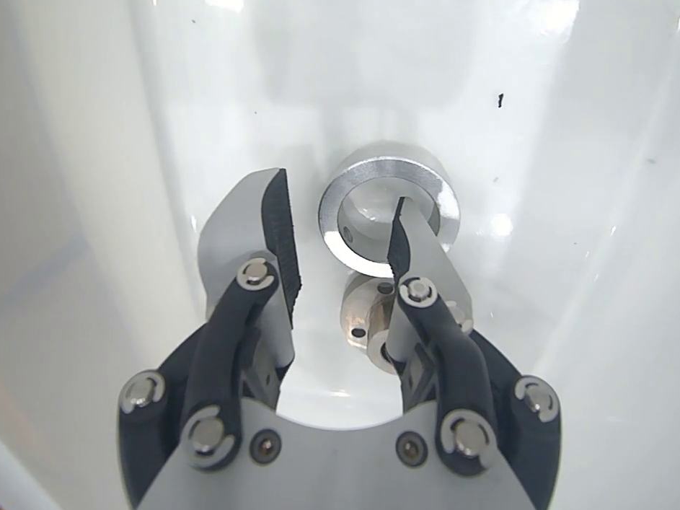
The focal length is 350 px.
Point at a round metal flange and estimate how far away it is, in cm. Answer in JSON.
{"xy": [368, 185], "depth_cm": 12.9}
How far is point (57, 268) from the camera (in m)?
0.149
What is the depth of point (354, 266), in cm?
13.2
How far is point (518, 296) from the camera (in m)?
0.150
